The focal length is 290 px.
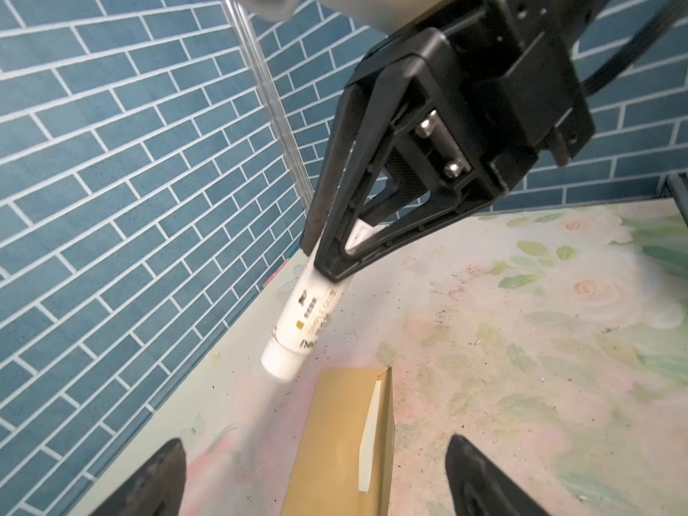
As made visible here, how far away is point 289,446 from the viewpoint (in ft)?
1.191

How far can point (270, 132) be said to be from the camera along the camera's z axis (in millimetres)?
784

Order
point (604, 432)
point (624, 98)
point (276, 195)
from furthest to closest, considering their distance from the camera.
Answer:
point (276, 195)
point (624, 98)
point (604, 432)

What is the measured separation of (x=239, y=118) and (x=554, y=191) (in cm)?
69.8

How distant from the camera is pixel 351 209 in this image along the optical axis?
131 mm

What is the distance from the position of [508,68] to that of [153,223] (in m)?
0.591

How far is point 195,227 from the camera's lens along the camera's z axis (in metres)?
0.593

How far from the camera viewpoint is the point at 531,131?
10.8cm

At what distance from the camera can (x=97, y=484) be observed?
39.6cm

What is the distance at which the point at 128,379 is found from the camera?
0.480 m

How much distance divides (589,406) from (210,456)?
0.464 m

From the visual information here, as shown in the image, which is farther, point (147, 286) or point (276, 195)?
point (276, 195)

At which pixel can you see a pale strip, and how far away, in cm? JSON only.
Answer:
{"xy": [370, 437], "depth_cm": 34.3}

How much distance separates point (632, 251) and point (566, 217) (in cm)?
12.1

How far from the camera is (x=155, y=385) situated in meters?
0.518

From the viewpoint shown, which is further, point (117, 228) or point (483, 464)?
point (117, 228)

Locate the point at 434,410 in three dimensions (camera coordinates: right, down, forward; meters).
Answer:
(0.108, 0.173, 0.349)

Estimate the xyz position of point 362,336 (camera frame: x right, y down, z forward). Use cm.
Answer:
(2.8, 12.5, 48.2)
